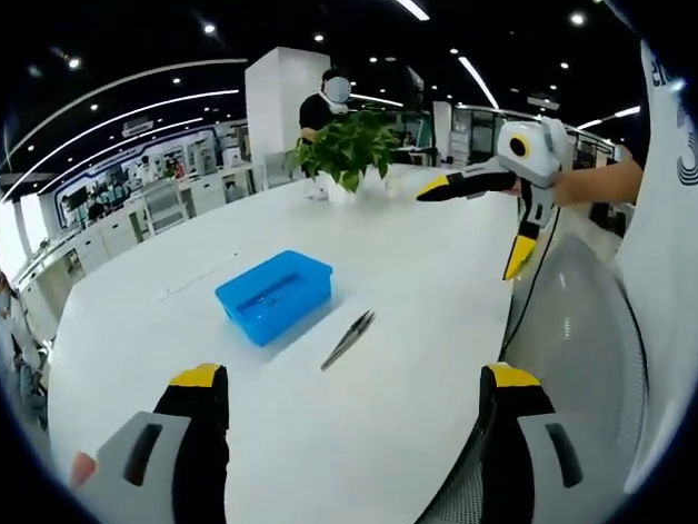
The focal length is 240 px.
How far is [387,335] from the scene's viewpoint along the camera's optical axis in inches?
12.32

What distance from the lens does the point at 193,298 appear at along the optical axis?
39.5cm

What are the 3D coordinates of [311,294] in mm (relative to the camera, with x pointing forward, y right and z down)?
(354, -57, 49)

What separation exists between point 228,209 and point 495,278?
1.034 metres

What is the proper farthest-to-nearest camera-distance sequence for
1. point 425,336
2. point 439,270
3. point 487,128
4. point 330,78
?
point 487,128 → point 330,78 → point 439,270 → point 425,336

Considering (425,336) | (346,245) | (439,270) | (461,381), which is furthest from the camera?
(346,245)

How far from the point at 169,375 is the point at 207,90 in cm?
551.8

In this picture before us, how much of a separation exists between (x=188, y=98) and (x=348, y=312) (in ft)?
18.165

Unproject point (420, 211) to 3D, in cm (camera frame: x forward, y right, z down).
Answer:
(74.8, 24.0, -16.8)

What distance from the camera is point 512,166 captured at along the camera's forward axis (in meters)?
0.212

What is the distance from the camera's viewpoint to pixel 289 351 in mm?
295

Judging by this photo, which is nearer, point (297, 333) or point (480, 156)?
point (297, 333)

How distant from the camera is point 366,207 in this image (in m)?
0.803

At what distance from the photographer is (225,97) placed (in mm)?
3715

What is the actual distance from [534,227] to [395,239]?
1.224 feet

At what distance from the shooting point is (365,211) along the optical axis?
768 mm

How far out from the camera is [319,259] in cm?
50.6

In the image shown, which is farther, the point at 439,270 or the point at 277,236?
the point at 277,236

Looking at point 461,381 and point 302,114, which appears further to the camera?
point 302,114

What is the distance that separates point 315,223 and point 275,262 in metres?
0.306

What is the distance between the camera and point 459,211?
75.1cm

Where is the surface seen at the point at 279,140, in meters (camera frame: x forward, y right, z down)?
(2.858, -0.972, -1.690)

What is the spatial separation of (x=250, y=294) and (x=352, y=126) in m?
0.652
